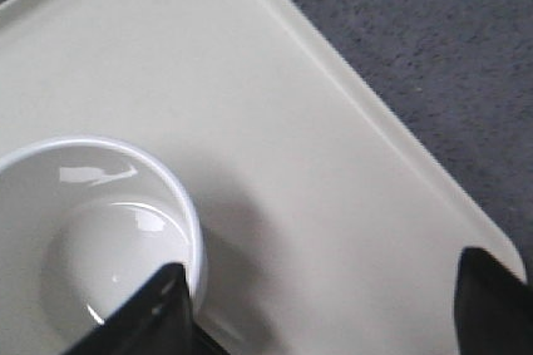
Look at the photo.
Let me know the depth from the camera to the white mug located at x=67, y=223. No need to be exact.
Roughly 30 centimeters.
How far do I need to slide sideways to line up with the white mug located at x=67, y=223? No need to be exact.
Close to 12 centimeters left.
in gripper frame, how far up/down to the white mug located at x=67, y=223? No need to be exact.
Go 7 centimeters down.
